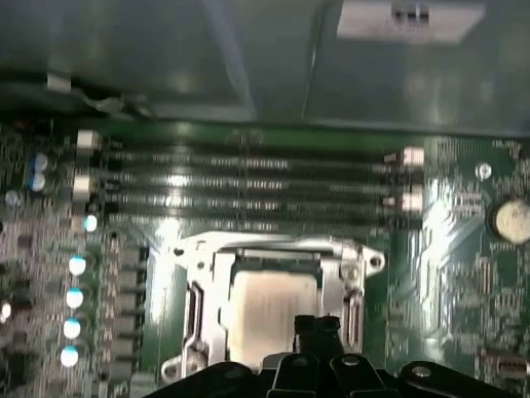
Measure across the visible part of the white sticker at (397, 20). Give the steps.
True size ≈ 3.0 cm
Endpoints: (340, 16), (474, 26)
Size in the image = √((474 - 340)² + (26 - 16)²) = 134 px
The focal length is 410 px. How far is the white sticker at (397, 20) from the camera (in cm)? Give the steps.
Depth = focal length × true size / size in the image = 410 × 3.0 / 134 = 9.2 cm
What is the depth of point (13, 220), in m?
0.194
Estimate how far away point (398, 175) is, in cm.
18.9
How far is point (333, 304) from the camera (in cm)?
18.7
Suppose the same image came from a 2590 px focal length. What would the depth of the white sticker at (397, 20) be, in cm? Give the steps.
Depth = focal length × true size / size in the image = 2590 × 3.0 / 134 = 58.0 cm
